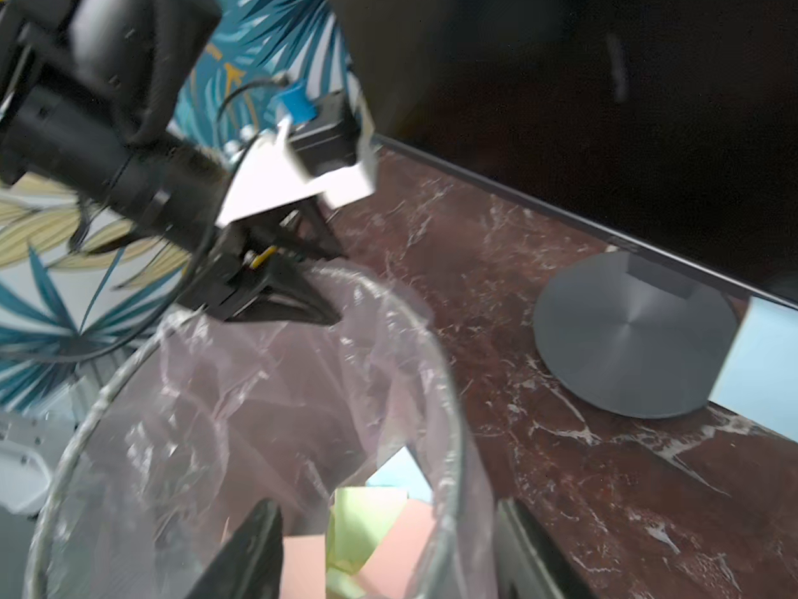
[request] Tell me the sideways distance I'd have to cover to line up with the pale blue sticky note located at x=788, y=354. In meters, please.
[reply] right by 0.256 meters
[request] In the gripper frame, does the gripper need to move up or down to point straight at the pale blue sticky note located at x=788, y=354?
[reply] down
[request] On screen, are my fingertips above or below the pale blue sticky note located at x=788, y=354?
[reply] below
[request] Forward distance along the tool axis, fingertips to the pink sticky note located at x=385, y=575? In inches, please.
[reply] about 4.7 inches
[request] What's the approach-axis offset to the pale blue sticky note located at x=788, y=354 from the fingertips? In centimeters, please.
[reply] about 16.3 centimeters
